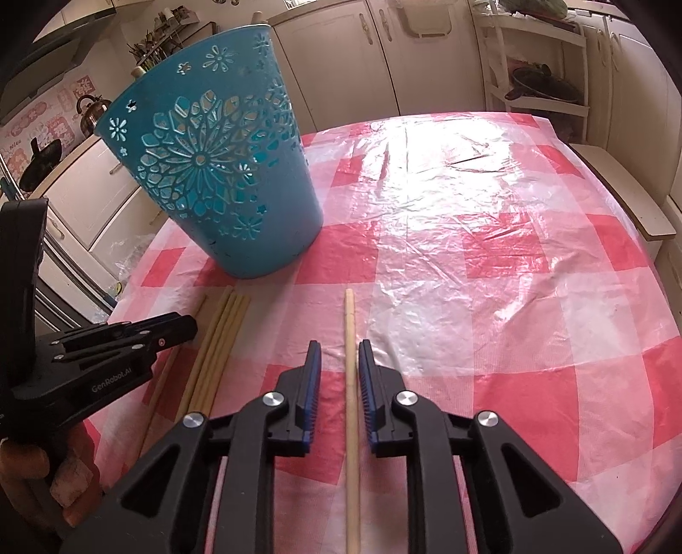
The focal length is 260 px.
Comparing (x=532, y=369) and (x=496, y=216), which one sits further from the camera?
(x=496, y=216)

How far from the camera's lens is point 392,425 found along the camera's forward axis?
0.071 meters

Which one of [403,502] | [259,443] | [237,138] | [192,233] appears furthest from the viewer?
[192,233]

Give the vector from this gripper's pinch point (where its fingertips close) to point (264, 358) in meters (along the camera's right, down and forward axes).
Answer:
(-0.046, 0.007, 0.018)

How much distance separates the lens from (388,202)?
20.0cm

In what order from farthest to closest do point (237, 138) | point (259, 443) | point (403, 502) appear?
point (237, 138) → point (403, 502) → point (259, 443)

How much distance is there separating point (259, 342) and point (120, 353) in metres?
0.088

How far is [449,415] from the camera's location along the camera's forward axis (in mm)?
73

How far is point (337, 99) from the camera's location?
0.887 meters

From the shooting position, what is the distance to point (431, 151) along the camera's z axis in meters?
0.231

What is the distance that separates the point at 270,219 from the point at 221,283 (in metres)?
0.080

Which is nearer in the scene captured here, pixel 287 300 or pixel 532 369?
pixel 532 369

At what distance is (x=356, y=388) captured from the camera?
0.396 ft

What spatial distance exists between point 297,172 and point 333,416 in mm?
148

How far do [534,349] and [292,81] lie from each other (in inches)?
46.52

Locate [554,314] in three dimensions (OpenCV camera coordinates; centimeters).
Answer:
(11.3, 1.5, 10.4)

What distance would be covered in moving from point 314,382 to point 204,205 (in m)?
0.116

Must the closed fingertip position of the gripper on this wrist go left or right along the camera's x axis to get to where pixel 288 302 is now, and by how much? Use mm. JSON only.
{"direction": "left", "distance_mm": 36}

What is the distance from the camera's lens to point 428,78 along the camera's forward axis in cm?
73.2

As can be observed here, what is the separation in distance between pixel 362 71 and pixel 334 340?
3.504 ft

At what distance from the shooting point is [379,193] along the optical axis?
211mm

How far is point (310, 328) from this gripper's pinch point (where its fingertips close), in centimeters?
3.2

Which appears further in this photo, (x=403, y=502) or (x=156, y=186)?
(x=156, y=186)

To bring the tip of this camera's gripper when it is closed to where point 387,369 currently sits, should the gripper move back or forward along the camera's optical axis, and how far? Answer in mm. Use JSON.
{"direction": "back", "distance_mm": 31}

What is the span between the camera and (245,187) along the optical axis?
0.449ft

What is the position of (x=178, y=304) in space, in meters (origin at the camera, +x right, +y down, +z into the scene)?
(-0.147, 0.017, 0.205)

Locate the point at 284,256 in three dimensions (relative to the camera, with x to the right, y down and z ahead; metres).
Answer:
(-0.041, -0.021, 0.185)
